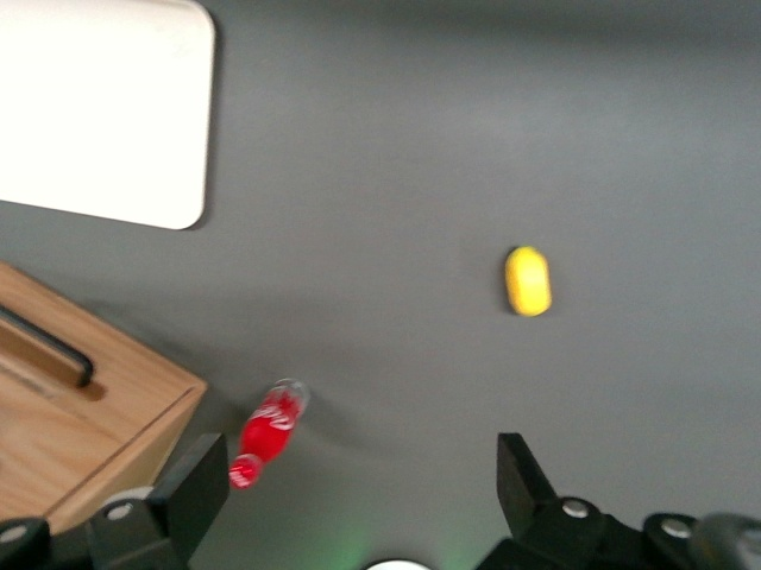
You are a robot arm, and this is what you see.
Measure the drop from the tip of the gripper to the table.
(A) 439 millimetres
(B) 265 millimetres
A
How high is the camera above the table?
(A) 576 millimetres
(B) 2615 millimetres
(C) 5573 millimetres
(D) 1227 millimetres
A
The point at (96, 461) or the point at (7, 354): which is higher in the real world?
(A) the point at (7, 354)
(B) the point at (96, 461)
B
